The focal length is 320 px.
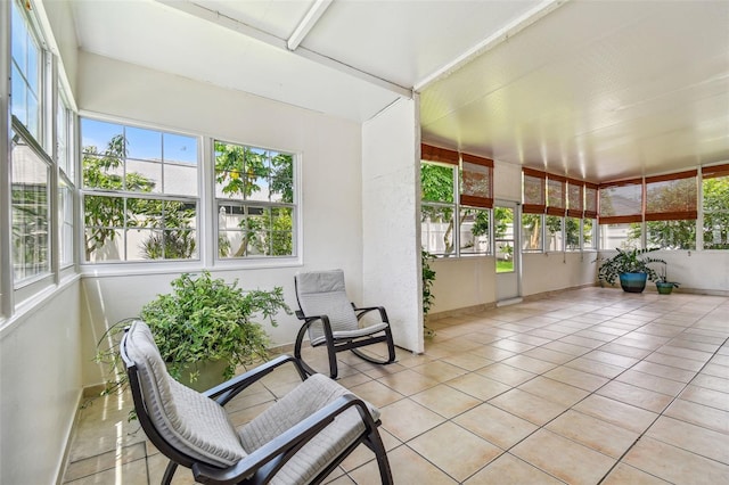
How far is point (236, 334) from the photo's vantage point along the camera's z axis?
2104mm

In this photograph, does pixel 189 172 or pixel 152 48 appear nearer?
pixel 152 48

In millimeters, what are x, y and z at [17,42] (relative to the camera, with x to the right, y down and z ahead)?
(-1588, -915, 1454)

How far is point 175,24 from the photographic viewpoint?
237 centimetres

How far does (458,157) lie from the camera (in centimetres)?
538

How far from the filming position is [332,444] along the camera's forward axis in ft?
4.22

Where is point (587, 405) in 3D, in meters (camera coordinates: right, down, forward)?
(1.64, 1.20, 2.33)

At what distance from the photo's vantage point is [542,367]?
306 cm

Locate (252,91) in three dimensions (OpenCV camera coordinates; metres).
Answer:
(-1.19, -1.61, 3.38)

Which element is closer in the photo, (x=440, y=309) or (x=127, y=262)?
(x=127, y=262)

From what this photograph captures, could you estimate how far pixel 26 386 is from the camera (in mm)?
1206

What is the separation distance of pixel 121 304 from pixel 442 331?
362 cm

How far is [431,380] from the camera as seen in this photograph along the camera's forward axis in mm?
2793

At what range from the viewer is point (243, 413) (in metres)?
2.31

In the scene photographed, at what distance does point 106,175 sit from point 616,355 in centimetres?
527

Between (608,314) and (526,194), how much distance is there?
2.67 m

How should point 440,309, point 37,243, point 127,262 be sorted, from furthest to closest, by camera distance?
1. point 440,309
2. point 127,262
3. point 37,243

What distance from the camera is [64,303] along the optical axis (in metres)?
1.97

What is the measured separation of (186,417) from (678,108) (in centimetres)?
563

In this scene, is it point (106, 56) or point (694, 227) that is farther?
point (694, 227)

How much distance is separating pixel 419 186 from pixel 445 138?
1829mm

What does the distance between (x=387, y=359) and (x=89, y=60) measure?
3810 millimetres

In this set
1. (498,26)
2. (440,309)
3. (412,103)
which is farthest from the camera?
(440,309)
